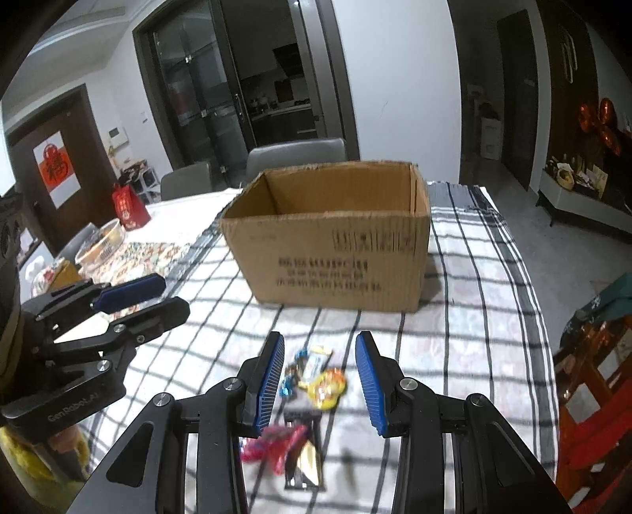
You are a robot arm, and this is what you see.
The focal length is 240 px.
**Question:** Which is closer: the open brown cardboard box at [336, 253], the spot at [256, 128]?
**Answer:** the open brown cardboard box at [336, 253]

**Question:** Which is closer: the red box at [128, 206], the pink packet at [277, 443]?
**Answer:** the pink packet

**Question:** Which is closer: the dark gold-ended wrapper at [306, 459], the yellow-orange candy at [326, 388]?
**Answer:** the dark gold-ended wrapper

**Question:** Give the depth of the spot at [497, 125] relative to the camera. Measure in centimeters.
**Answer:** 207.4 cm

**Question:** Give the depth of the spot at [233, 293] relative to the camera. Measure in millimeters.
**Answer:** 392 mm

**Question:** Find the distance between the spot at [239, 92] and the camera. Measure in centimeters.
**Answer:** 123.0 cm

